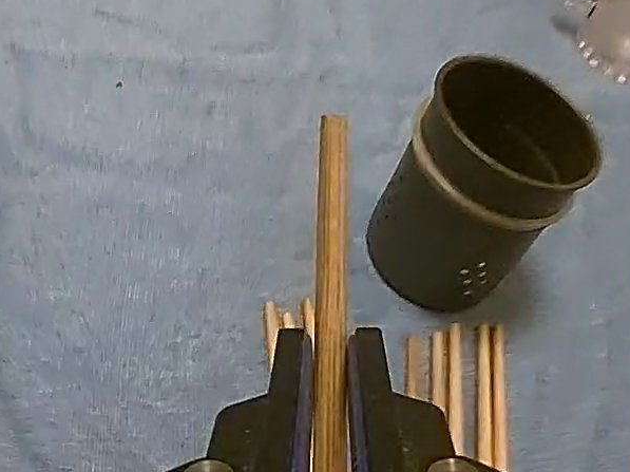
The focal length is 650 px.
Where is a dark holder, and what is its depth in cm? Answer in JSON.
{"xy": [455, 174], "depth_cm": 26.0}
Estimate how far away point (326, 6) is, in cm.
48.0
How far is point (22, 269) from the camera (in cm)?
26.8
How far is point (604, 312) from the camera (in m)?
0.342
